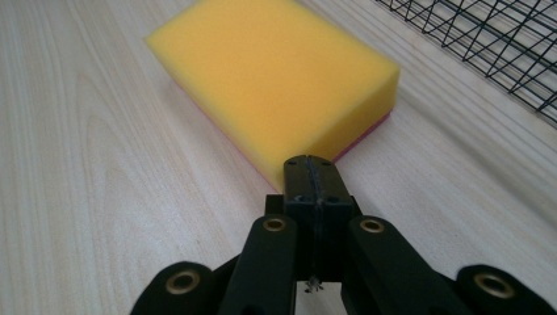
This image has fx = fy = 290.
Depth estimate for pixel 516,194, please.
0.114 m
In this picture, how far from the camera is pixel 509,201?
0.114 m
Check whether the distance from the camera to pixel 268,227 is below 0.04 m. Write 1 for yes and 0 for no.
0
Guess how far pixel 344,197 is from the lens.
0.075 m
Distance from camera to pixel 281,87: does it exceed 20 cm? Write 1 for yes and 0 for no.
0
